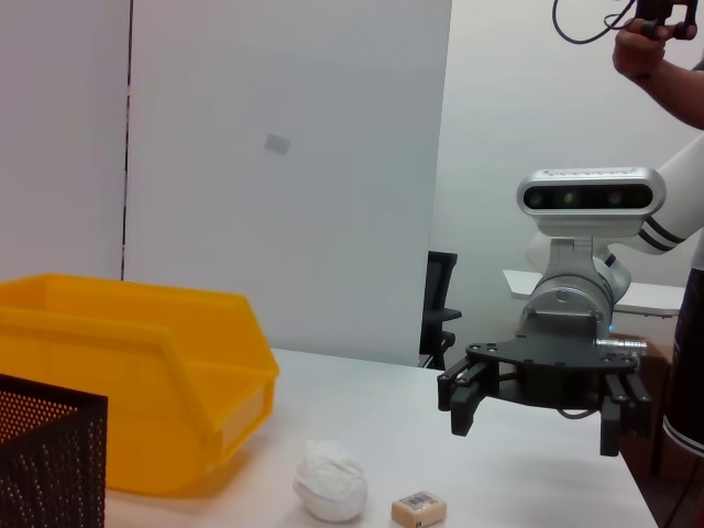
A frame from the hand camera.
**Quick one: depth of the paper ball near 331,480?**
approx. 45.4 cm

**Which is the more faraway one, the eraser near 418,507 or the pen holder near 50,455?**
the eraser

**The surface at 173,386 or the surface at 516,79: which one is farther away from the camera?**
the surface at 516,79

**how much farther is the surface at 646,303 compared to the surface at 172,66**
approx. 118.7 cm

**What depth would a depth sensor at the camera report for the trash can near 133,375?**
approx. 44.0 cm

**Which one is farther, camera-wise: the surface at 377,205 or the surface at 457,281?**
the surface at 457,281

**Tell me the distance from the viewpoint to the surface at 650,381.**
approx. 225.1 cm

